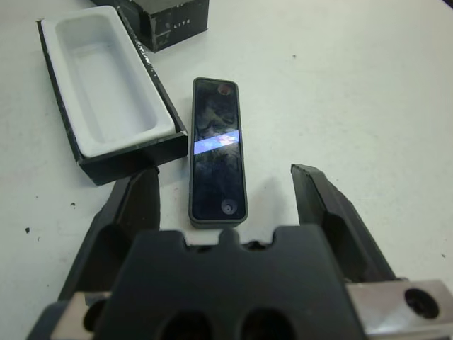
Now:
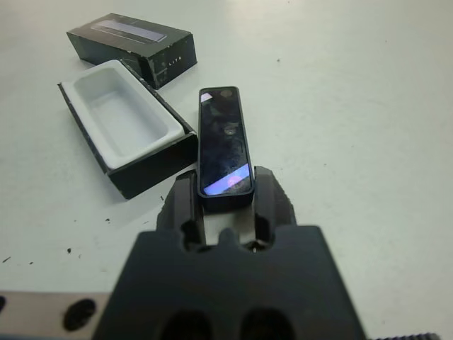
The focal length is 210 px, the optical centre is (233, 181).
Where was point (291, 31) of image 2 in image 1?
[316, 24]
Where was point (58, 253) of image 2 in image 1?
[15, 230]
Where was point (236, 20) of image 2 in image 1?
out of view
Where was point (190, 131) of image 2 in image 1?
[182, 130]
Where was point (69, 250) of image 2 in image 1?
[27, 229]
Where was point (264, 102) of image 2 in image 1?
[267, 105]
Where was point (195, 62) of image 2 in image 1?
[205, 29]
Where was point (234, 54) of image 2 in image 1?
[250, 33]
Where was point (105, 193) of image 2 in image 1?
[74, 172]
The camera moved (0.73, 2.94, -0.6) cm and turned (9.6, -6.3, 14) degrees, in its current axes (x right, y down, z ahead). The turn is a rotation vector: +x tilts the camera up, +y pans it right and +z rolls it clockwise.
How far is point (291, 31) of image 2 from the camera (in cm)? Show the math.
Same point in image 1: (316, 24)
Lens distortion: small
With the camera's turn undone = (316, 24) rotated by (-9.6, 6.3, -14) degrees = (299, 52)
Shift in y = 52 - 31 = 21 px
Pixels from centre = 52 - 181 = -129 px
Depth = (focal length * move down - pixels from centre * move ahead) / shift = (210 * 2.94 - (-129) * (-0.6)) / 21 = (617.4 - 77.4) / 21 = 540 / 21 = 25.7 cm
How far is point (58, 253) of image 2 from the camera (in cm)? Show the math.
Same point in image 1: (15, 230)
Lens distortion: too large to triangulate
Depth by eye ~ 11.7 cm
